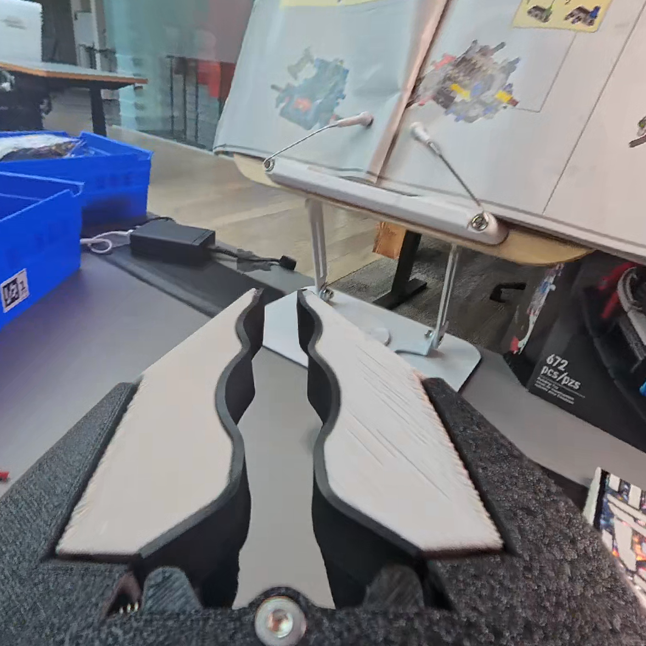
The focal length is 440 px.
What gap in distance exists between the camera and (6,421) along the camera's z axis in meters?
0.30

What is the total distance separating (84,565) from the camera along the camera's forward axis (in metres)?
0.06

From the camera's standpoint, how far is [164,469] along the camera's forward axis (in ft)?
0.24

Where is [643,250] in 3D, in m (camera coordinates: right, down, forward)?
(0.187, -0.041, 0.283)

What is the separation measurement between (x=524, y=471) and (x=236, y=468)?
0.05 meters

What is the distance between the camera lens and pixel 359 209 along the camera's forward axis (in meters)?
0.38

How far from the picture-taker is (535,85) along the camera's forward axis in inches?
12.17

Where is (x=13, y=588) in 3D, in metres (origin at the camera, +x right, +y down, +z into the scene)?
(-0.041, 0.035, 0.054)

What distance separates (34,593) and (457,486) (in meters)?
0.06

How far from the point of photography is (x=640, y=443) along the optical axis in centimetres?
38.8

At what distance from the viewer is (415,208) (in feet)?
1.09

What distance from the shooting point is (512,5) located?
319 millimetres

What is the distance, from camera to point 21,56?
363.7 cm

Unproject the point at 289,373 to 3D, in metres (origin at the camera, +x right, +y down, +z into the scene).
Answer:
(-0.035, 0.049, 0.407)
